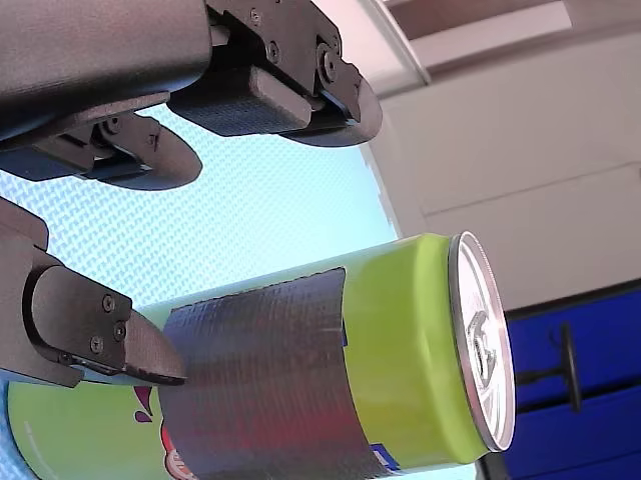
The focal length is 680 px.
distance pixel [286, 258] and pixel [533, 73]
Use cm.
209.1 centimetres
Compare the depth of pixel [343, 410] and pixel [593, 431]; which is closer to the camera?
pixel [343, 410]
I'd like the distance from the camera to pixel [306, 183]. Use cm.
45.0 centimetres
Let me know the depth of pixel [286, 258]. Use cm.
39.7 centimetres
